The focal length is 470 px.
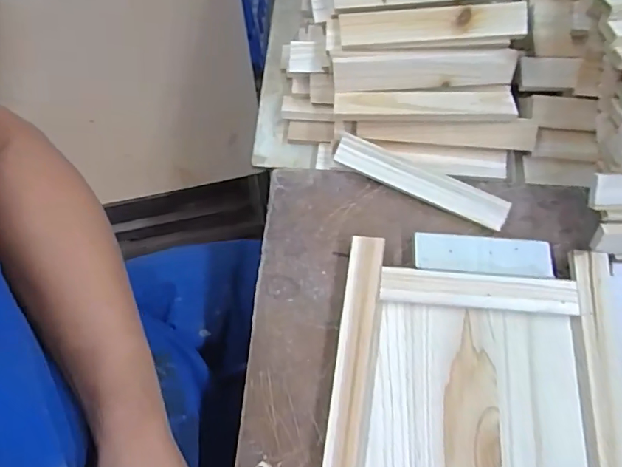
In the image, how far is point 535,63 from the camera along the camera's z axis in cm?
43.1

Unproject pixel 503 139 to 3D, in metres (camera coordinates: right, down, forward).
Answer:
(0.170, -0.083, 0.418)

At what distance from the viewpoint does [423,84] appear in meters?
0.420

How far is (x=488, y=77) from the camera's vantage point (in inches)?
16.45

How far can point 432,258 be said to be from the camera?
0.397 meters

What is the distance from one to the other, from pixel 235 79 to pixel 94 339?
0.767 meters

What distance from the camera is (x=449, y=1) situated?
1.331ft

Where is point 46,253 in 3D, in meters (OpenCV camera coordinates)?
(-0.176, 0.014, 0.316)

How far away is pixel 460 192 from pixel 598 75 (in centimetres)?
15.9

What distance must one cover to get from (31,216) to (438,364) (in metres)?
0.316

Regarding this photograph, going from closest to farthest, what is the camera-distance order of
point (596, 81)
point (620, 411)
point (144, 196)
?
point (620, 411) < point (596, 81) < point (144, 196)

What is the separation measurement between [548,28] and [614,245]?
205mm

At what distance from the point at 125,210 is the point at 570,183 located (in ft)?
2.196

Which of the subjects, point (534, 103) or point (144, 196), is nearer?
point (534, 103)

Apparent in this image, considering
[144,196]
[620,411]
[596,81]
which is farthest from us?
[144,196]

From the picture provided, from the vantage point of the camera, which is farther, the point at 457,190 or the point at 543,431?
the point at 457,190

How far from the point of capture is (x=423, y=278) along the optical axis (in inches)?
15.26

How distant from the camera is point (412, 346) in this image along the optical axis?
1.247 ft

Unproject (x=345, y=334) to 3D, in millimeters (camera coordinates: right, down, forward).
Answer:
(28, 82, 386)

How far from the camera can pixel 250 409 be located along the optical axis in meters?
0.383

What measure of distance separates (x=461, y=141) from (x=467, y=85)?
50 millimetres

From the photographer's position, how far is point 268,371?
15.37 inches
